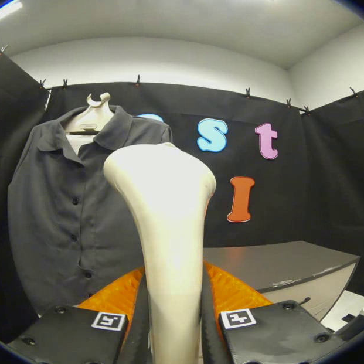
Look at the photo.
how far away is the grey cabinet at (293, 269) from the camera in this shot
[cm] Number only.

43.9

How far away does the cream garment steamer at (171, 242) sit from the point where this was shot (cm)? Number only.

10.8

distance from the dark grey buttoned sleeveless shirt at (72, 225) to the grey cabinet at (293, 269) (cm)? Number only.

63.5

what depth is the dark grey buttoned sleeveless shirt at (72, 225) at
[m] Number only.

0.387

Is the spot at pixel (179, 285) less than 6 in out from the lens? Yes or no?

Yes.

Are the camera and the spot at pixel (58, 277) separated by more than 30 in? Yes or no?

No.

